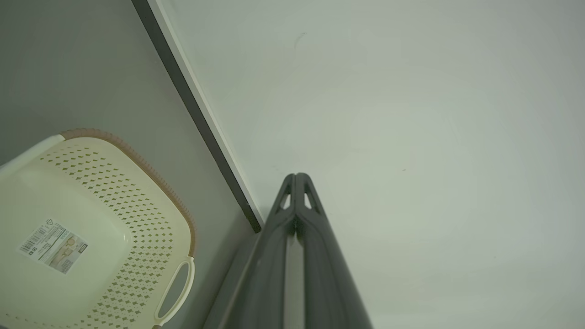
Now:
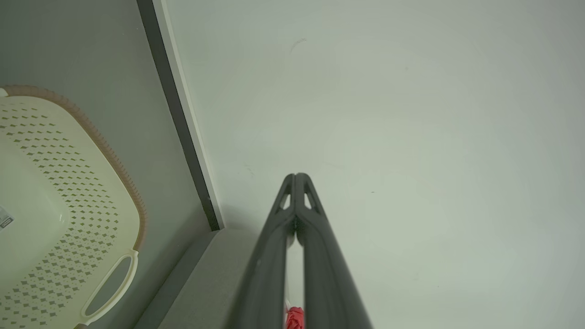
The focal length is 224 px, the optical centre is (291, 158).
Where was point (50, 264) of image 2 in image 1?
[123, 279]
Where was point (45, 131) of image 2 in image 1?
[98, 165]
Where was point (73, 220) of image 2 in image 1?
[135, 239]
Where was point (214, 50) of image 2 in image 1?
[225, 65]
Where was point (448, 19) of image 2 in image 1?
out of view
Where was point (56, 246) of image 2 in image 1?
[125, 263]
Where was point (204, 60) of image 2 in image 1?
[218, 75]
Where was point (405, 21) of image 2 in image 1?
out of view
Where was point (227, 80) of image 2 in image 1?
[243, 89]
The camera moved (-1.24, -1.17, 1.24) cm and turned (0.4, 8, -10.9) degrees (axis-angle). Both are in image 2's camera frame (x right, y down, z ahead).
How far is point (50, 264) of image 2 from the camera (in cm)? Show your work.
Same point in image 1: (123, 279)
Lens distortion: too large to triangulate
Depth ~ 31.1 cm
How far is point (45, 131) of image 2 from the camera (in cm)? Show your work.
Same point in image 1: (98, 165)
Lens distortion: too large to triangulate
Depth ~ 28.8 cm
